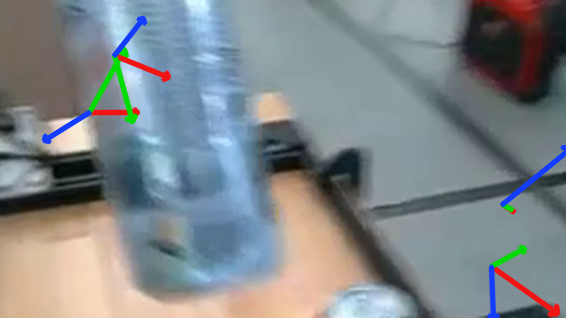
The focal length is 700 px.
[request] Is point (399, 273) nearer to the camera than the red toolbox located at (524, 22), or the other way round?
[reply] point (399, 273)
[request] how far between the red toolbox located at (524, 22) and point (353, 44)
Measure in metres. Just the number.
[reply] 0.81
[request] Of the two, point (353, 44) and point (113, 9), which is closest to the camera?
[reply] point (113, 9)
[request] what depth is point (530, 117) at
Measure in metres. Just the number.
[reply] 2.76
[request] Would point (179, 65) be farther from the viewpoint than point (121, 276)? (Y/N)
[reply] N
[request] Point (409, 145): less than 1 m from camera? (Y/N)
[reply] N
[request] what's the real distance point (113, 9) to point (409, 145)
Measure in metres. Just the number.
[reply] 2.35
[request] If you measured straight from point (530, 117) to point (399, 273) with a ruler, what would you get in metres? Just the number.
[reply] 2.32
